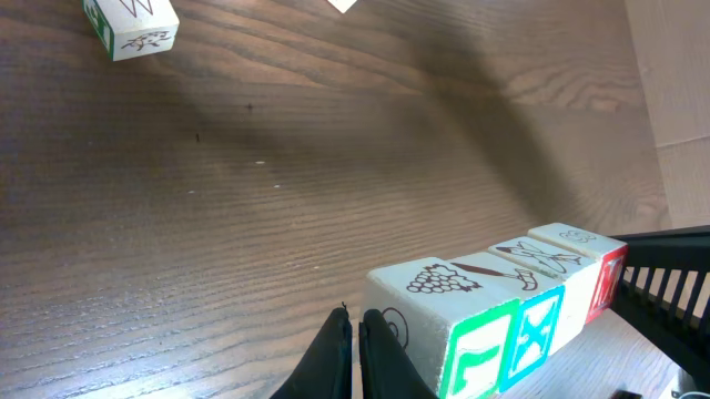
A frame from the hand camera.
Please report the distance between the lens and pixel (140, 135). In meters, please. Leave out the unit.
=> 0.184
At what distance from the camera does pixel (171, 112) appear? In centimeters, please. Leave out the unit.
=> 19.4
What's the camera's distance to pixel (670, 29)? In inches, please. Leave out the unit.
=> 25.4
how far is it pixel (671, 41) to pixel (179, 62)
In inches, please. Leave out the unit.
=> 32.7
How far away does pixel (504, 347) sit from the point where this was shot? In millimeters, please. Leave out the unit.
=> 96
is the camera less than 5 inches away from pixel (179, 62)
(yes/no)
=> No
